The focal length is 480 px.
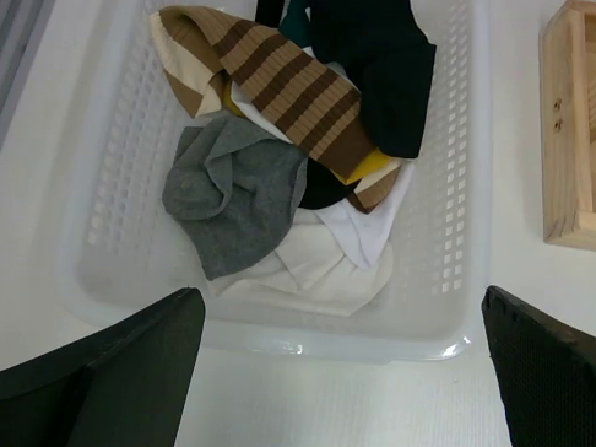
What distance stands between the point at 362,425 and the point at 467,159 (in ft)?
0.712

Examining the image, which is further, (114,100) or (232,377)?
(232,377)

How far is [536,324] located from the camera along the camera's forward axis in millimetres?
104

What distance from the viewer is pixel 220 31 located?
0.371 meters

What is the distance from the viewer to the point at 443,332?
0.972ft

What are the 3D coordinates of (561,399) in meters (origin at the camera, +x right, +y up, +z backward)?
(0.053, -0.035, -0.090)

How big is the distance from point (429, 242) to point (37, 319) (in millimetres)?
303

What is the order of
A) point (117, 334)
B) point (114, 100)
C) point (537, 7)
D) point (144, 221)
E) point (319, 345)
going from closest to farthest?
point (117, 334)
point (319, 345)
point (114, 100)
point (144, 221)
point (537, 7)

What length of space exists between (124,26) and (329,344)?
0.822ft

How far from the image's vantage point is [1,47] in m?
0.453

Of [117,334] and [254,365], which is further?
[254,365]

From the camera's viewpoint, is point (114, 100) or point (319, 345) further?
point (114, 100)

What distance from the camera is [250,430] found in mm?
359

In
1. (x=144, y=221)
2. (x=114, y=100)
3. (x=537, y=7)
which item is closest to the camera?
(x=114, y=100)

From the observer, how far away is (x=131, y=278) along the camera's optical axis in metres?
0.346

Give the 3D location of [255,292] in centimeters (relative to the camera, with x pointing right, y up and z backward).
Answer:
(-3.2, -5.4, -37.3)

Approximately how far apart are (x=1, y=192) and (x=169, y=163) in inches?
5.39

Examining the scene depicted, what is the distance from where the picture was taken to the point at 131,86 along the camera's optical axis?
34.2cm

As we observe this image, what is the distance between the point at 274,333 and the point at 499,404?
8.71 inches

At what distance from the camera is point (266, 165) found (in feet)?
1.304

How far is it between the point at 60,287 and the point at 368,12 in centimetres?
30.5

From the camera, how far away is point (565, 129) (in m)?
0.416

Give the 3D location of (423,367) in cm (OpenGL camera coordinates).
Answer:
(10.3, -11.8, -38.1)
